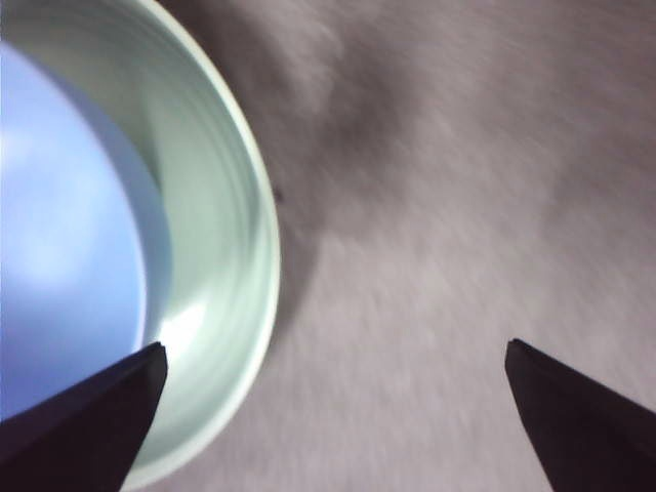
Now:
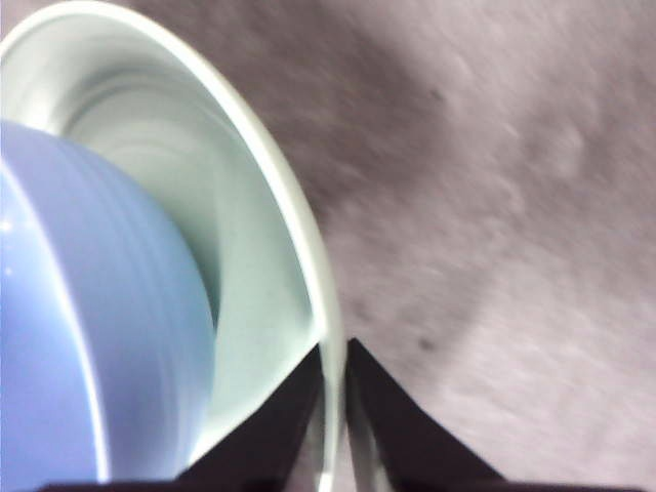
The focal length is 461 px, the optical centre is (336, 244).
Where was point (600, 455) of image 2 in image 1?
[427, 264]
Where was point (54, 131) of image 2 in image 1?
out of view
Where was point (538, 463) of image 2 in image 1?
[383, 284]
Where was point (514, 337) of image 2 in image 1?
[349, 175]
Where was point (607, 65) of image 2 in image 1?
out of view
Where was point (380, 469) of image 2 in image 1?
on the gripper
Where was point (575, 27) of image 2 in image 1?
out of view
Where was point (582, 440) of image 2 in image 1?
[413, 253]
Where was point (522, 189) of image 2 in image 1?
[339, 39]
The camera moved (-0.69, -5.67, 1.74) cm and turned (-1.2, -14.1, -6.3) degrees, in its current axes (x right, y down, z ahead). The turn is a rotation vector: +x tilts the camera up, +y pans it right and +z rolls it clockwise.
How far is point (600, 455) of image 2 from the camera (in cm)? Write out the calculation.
Same point in image 1: (427, 264)
Lens distortion: small
With the camera's turn undone = (427, 264) rotated by (1.2, 14.1, 6.3) degrees = (551, 273)
Disparity in y = 273 - 455 = -182 px
Pixels from centre = 273 - 244 = 29 px
Depth = (focal length × move down - pixels from centre × move ahead) / disparity = (461 × (-5.67) - 29 × 1.74) / (-182) = (-2613.87 - 50.46) / (-182) = -2664.33 / (-182) = 14.6 cm
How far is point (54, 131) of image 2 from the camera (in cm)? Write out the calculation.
Same point in image 1: out of view, so can't triangulate
Depth ≈ 16.7 cm
